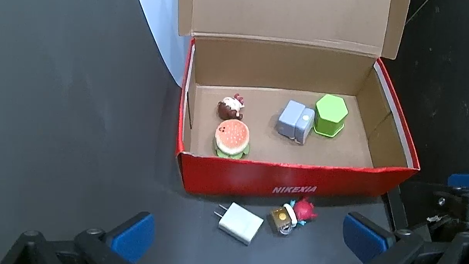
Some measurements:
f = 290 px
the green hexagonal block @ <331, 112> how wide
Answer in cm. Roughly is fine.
5 centimeters
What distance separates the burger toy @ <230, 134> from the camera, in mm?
407 millimeters
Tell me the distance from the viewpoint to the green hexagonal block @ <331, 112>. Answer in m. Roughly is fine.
0.43 meters
